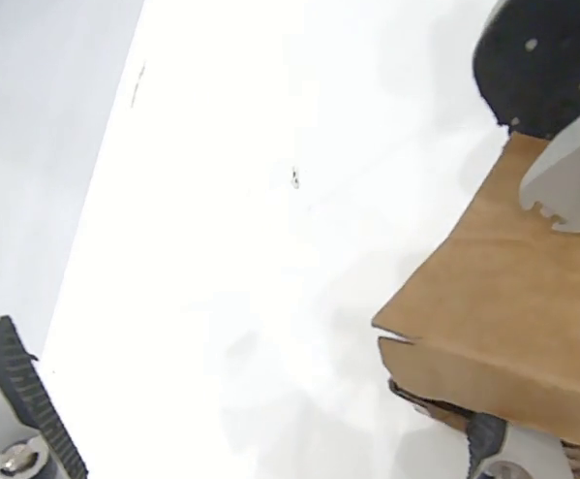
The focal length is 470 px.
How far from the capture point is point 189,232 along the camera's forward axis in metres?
0.271

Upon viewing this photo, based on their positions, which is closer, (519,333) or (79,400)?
(519,333)

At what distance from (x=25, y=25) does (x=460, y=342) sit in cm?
205.3

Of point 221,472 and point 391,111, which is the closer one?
point 221,472

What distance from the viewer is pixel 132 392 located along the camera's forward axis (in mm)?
243

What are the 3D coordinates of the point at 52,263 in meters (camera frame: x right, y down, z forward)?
(-0.665, 0.060, 1.275)

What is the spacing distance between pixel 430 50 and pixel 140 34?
20.4cm

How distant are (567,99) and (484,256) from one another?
0.163 ft

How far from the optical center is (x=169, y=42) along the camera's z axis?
337 millimetres

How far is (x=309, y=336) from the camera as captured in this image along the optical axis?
22.1 centimetres

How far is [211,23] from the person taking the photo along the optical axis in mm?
329

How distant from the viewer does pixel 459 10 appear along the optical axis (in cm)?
26.3

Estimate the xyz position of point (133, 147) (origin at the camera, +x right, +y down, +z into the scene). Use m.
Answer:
(-0.102, -0.059, 0.313)

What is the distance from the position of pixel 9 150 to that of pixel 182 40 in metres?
1.463

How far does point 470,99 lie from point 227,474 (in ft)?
0.703

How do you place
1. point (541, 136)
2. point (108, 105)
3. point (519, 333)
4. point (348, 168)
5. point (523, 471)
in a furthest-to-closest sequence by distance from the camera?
point (108, 105)
point (348, 168)
point (541, 136)
point (519, 333)
point (523, 471)

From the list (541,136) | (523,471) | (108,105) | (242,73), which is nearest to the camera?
(523,471)

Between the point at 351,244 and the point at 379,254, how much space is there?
15 mm

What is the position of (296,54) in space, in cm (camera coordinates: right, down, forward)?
(0.3, -10.4, 29.2)

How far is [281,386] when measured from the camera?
8.48 inches

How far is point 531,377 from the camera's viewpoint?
0.098 metres

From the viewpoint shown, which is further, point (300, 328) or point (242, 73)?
point (242, 73)

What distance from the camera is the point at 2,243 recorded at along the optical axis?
1.382 meters
